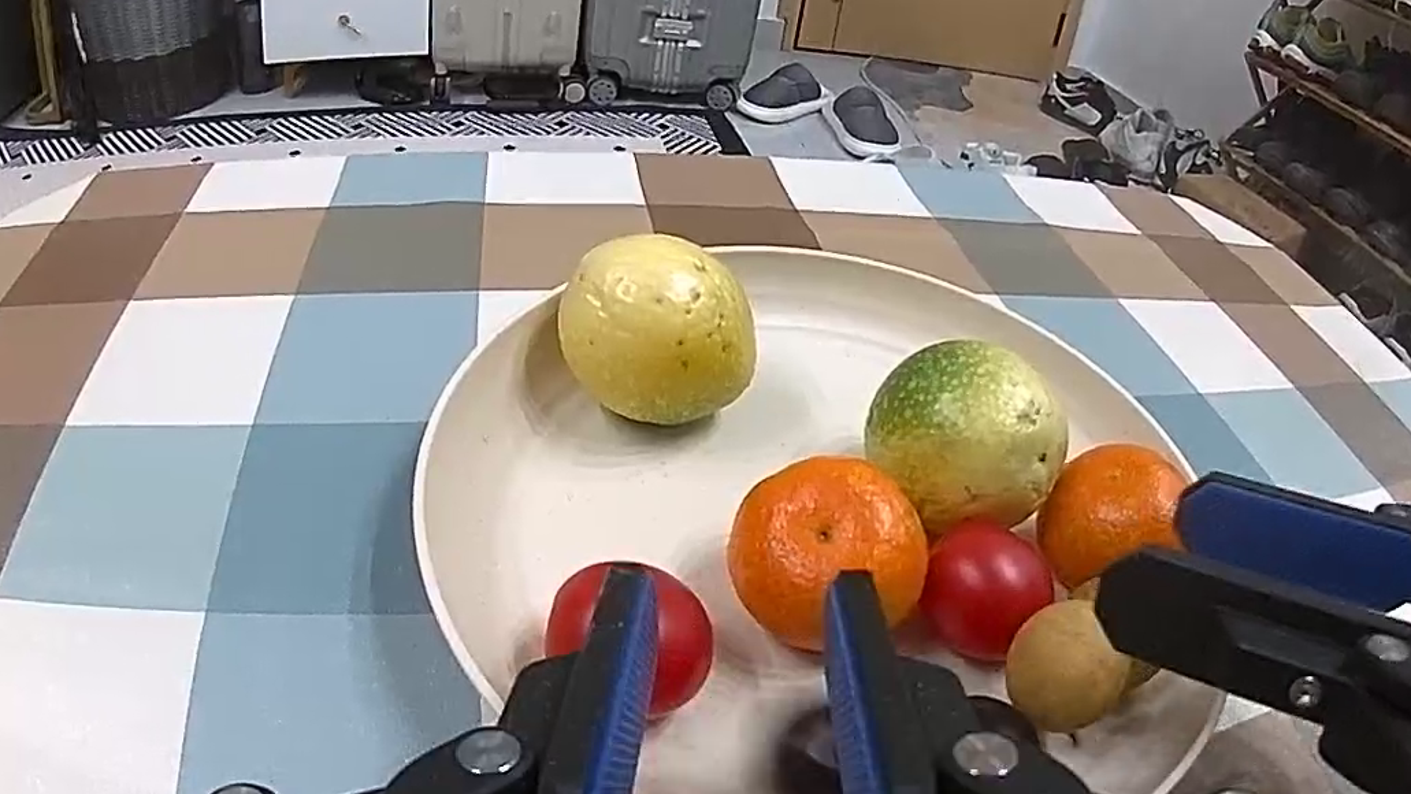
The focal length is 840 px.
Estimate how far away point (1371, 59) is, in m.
1.21
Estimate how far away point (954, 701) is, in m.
0.09
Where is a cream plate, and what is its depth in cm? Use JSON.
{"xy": [534, 488], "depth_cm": 20.1}
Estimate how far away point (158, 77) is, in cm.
129.1
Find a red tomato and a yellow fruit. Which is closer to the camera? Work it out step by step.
Red tomato: pixel (990, 581), depth ≈ 17.0 cm
Yellow fruit: pixel (656, 322), depth ≈ 19.9 cm
Compare the depths: 17.0 < 19.9
Closer: red tomato
